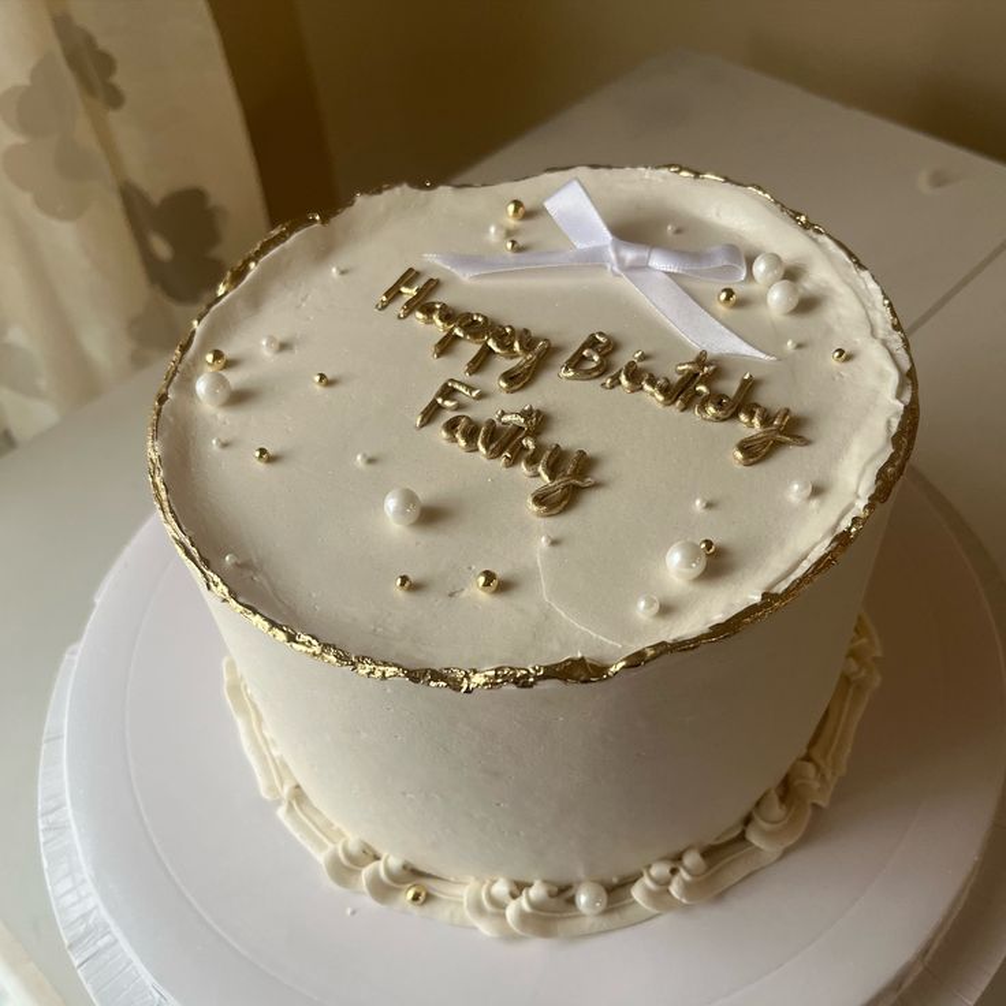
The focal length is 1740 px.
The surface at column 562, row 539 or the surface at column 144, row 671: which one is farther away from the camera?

My answer is the surface at column 144, row 671.

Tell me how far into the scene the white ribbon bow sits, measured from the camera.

Approximately 416 mm.

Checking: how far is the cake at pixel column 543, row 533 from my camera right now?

Somewhere near 366 mm.

